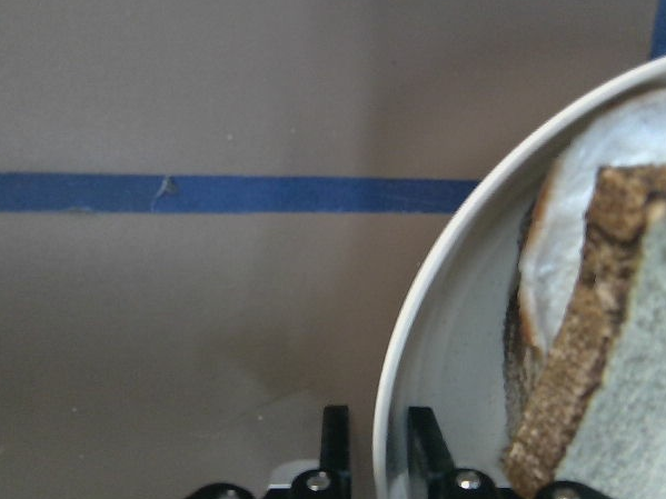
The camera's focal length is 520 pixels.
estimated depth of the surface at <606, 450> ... 0.120 m
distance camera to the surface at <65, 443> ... 0.147 m
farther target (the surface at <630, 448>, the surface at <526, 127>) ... the surface at <526, 127>
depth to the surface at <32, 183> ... 0.130 m
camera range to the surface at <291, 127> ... 0.137 m
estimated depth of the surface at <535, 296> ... 0.132 m
